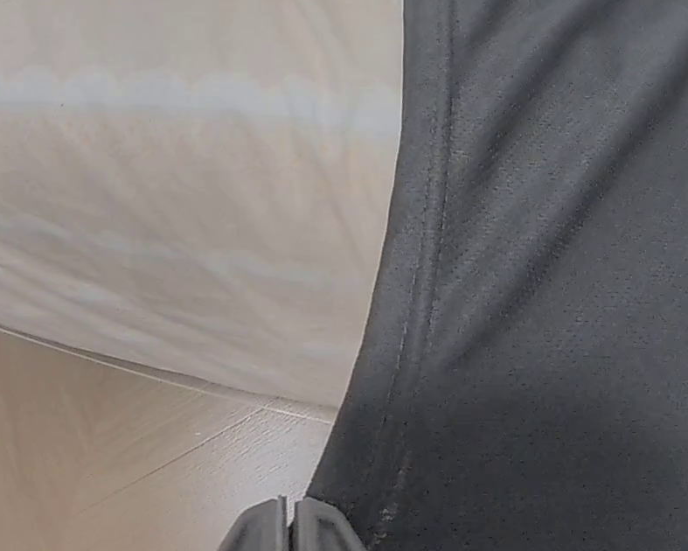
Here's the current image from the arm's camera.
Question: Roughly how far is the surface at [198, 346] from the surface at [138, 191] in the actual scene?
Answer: 16.5 cm

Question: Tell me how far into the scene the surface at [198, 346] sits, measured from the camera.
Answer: 30.5 cm

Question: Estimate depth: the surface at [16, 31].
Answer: 15.8 cm

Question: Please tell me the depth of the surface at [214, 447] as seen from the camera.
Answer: 48.7 cm

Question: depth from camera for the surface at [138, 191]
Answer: 16.5 cm

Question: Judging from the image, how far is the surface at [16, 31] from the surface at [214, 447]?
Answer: 45.3 cm

